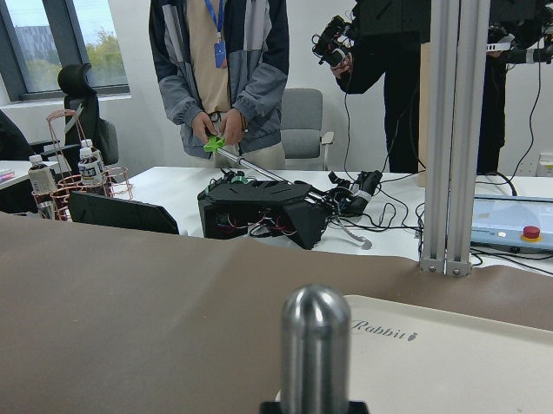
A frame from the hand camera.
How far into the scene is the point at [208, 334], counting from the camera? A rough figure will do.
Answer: The depth is 54 cm.
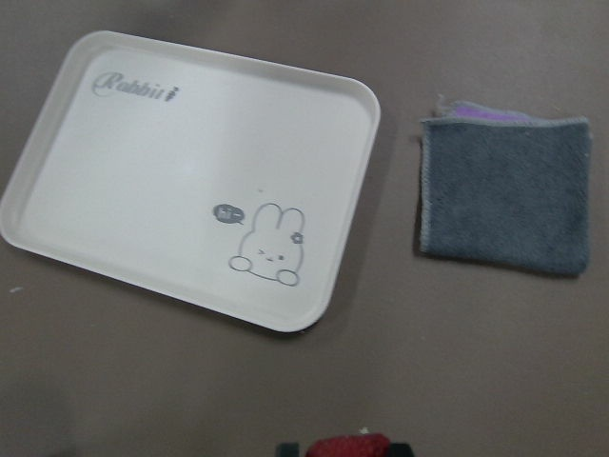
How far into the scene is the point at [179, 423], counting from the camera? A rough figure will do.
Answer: The depth is 34 cm.
